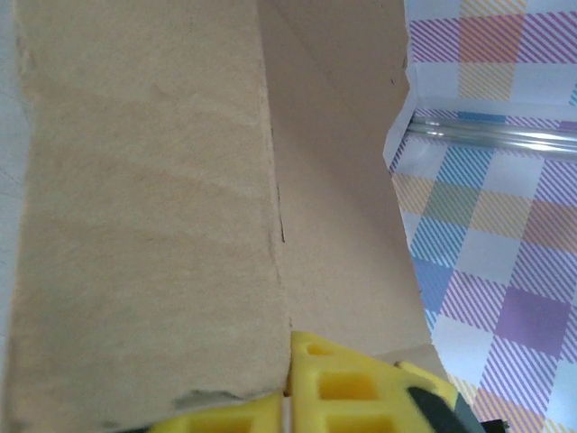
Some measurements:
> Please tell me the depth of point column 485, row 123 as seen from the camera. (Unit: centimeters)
71.0 cm
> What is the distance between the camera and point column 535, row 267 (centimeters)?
60.0 cm
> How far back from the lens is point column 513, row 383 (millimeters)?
541 mm
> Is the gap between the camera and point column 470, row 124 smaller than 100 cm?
yes
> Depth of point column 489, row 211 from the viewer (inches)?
26.3 in
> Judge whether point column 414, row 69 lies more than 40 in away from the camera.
no
